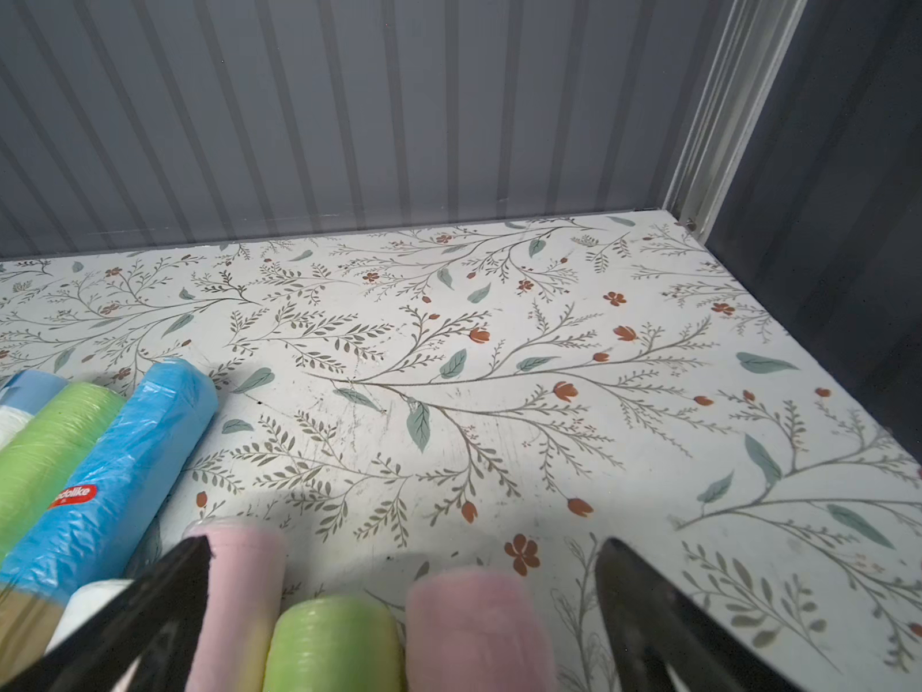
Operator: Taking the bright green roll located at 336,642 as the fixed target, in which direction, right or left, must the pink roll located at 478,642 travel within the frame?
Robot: left
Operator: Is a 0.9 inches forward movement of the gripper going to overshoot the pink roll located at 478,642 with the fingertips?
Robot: yep
